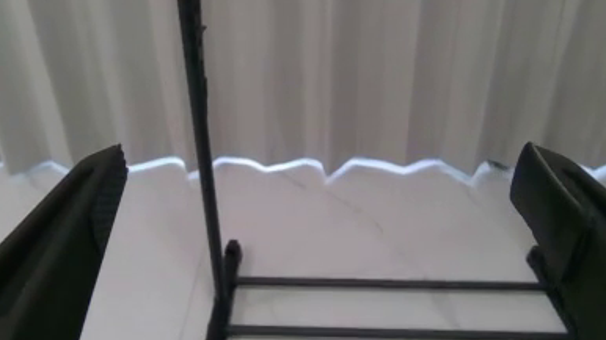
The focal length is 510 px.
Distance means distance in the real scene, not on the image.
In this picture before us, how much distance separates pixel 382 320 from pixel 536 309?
33.5 centimetres

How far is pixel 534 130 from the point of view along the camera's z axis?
1.520 meters

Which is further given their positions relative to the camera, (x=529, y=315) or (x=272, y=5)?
(x=272, y=5)

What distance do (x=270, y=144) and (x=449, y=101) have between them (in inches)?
21.66

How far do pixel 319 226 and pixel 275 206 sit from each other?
15.4 centimetres

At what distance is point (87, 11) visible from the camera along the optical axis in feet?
4.530

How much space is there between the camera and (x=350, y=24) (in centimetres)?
141.5

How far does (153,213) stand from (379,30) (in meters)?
0.810

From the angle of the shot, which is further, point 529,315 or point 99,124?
point 99,124

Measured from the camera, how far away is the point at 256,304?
1.113 metres

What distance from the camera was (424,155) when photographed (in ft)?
5.330

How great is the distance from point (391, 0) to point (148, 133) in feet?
2.668

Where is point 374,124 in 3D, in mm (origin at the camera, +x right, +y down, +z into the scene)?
(216, -137, 1577)

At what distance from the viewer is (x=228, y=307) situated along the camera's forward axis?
1.045 meters

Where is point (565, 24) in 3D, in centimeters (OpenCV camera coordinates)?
(68.9, -38.3, 137.1)

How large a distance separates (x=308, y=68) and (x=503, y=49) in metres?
0.535

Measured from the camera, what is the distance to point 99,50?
1.429 m

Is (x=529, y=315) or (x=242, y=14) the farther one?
(x=242, y=14)

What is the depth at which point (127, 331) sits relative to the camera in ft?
3.416

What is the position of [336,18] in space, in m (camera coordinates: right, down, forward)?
(0.089, -0.411, 1.390)

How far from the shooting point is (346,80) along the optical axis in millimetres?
1487
